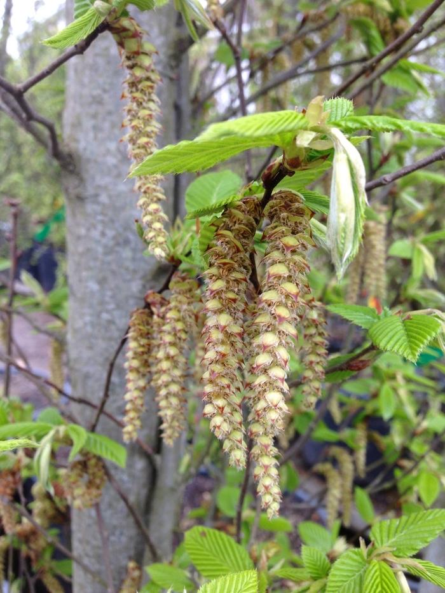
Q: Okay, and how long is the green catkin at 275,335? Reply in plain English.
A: The real-world length of the green catkin at 275,335 comes to approximately 70 millimetres.
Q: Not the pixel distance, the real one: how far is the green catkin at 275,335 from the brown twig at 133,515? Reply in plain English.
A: A string stretched from the green catkin at 275,335 to the brown twig at 133,515 would measure 139 millimetres.
